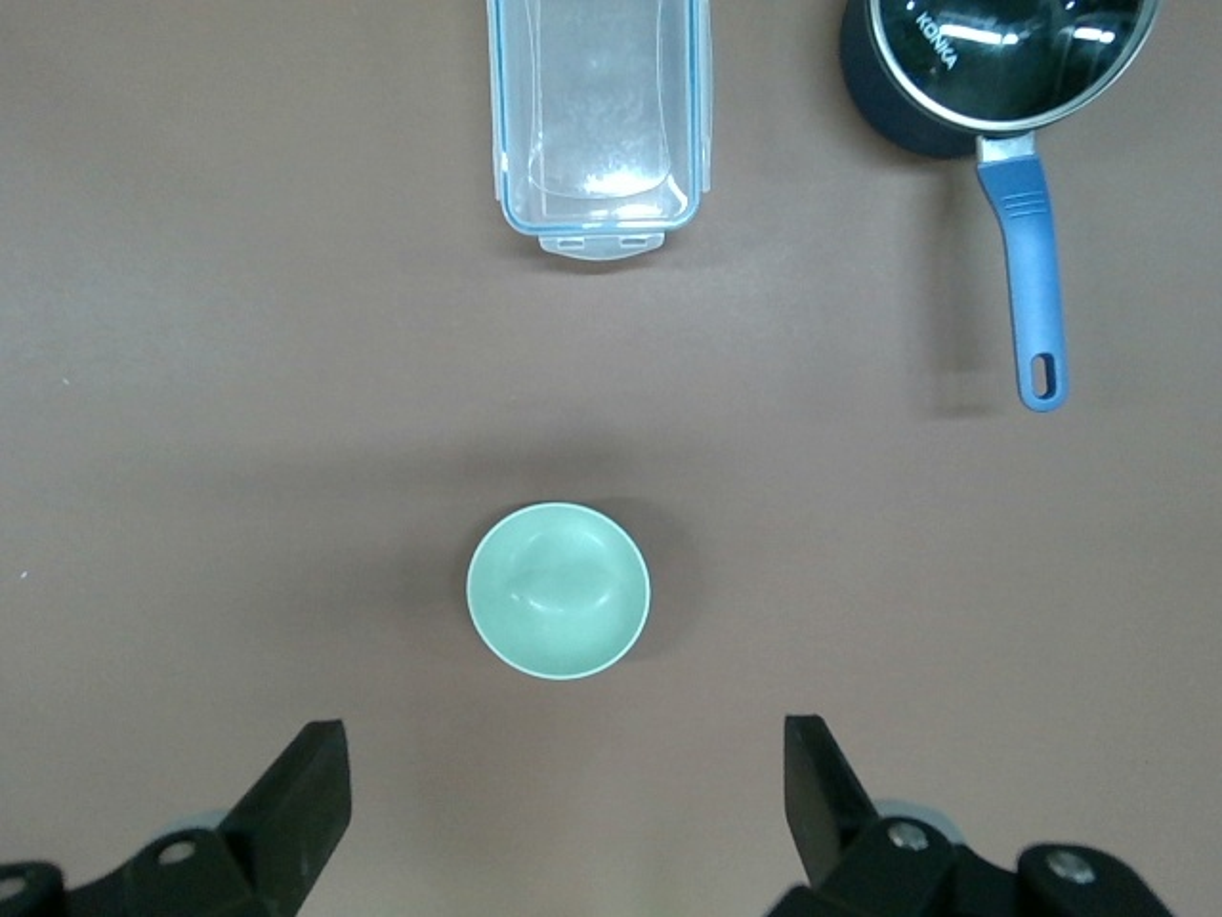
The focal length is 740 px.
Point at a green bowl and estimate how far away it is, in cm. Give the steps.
Pixel: (560, 591)
Endpoints: (466, 591), (650, 591)
Size in the image = 650 - 466 = 184 px
Real size ≈ 13.8 cm
Depth = focal length × real size / size in the image = 740 × 13.8 / 184 = 55.5 cm
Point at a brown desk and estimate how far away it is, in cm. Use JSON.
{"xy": [231, 381], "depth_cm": 57.6}
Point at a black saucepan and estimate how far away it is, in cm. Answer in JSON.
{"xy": [993, 69], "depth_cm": 45.1}
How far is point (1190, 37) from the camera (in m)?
0.51
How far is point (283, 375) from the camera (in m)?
0.57
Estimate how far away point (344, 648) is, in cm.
60.5
